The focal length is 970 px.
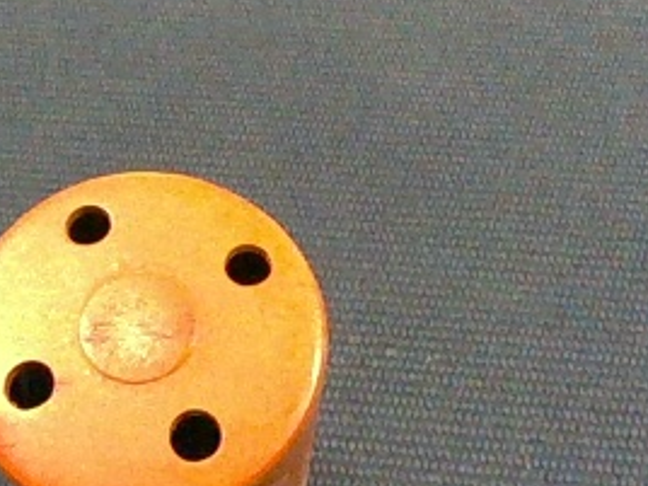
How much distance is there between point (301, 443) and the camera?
11.5 cm

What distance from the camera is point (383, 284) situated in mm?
212

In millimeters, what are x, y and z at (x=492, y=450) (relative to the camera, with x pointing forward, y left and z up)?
(195, -31, -40)

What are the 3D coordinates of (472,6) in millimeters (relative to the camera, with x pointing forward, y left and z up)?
(259, -38, 62)

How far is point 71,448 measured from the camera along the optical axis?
106mm

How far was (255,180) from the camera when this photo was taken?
22.4cm

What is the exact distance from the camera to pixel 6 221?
0.214 m

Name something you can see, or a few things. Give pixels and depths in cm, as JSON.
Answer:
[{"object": "orange cap", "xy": [141, 349], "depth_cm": 11.4}]

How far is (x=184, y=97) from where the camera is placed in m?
0.236

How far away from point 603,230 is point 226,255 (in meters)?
0.126

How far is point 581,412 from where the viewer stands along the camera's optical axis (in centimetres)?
20.1

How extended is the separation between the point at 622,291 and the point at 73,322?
13.7 centimetres

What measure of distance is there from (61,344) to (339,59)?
149 mm

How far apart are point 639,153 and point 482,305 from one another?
58mm

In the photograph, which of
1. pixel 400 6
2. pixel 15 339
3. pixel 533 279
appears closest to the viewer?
pixel 15 339

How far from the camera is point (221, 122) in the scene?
232 millimetres

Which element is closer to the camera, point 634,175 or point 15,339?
point 15,339

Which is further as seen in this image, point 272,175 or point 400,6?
point 400,6
